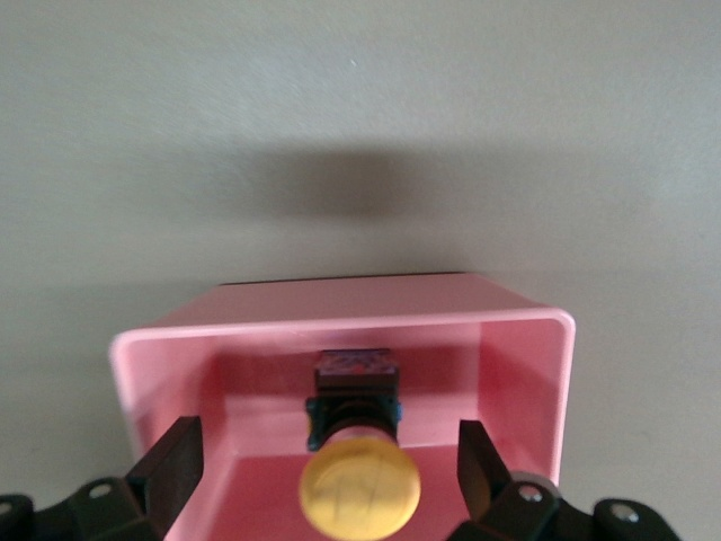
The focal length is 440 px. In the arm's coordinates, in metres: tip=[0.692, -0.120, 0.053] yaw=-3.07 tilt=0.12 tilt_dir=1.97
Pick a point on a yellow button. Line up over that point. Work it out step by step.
Yellow button: pixel (358, 484)
Going straight down, the gripper lands at: (334, 431)
Offset right in the image ≈ 0.008 m
Offset up in the image ≈ -0.001 m
Image right, in the arm's axes = (cos(yaw), sin(yaw)) = (cos(-3.07), sin(-3.07)) = (-0.997, -0.072)
Image up, in the arm's axes = (-sin(yaw), cos(yaw)) = (0.072, -0.997)
Move = offset right * image right + offset up * image up = 0.008 * (-0.997, -0.072) + (-0.001) * (0.072, -0.997) = (-0.008, 0.000) m
New position = tip + move = (0.692, -0.120) + (-0.008, 0.000) = (0.684, -0.120) m
Length of the move = sqrt((-0.008)^2 + 0.000^2) = 0.008 m
Lined up already (within 0.02 m)? 0.008 < 0.02, so yes
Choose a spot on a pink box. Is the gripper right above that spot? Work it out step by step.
Pink box: pixel (339, 310)
Going straight down, the gripper lands at: (334, 431)
Offset right in the image ≈ 0.002 m
Offset up in the image ≈ 0.047 m
Image right, in the arm's axes = (cos(yaw), sin(yaw)) = (cos(-3.07), sin(-3.07)) = (-0.997, -0.072)
Image up, in the arm's axes = (-sin(yaw), cos(yaw)) = (0.072, -0.997)
Move = offset right * image right + offset up * image up = 0.002 * (-0.997, -0.072) + 0.047 * (0.072, -0.997) = (0.001, -0.047) m
New position = tip + move = (0.692, -0.120) + (0.001, -0.047) = (0.693, -0.167) m
Length of the move = sqrt(0.001^2 + (-0.047)^2) = 0.047 m
Lined up (within 0.02 m)? 0.047 >= 0.02, so no
